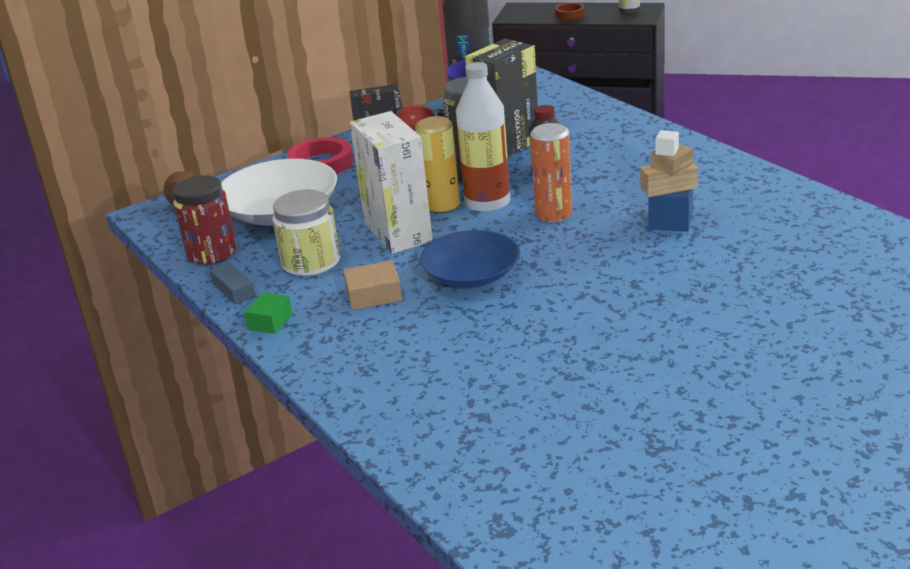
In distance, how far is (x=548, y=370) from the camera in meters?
1.370

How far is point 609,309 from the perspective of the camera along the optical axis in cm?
146.9

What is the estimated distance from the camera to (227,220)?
5.386ft

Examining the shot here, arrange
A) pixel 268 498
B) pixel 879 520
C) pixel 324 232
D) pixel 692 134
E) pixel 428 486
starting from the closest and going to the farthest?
pixel 879 520, pixel 428 486, pixel 324 232, pixel 692 134, pixel 268 498

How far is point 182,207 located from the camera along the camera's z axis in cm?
161.0

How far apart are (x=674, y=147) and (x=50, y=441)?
1.832 metres

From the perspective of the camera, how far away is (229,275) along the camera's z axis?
157.7 cm

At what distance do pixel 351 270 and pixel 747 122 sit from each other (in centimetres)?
270.6

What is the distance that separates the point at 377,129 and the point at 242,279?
0.272 meters

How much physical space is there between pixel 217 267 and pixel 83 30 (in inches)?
26.65

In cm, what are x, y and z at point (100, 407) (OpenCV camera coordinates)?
(-86.8, 30.0, 288.7)

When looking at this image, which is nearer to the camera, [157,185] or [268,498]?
[157,185]

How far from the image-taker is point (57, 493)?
261.9cm

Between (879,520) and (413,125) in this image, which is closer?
(879,520)

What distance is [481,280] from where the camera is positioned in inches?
59.06

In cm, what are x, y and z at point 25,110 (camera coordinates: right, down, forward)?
(-73.8, -29.9, 202.8)

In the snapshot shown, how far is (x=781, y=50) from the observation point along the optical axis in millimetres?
4220
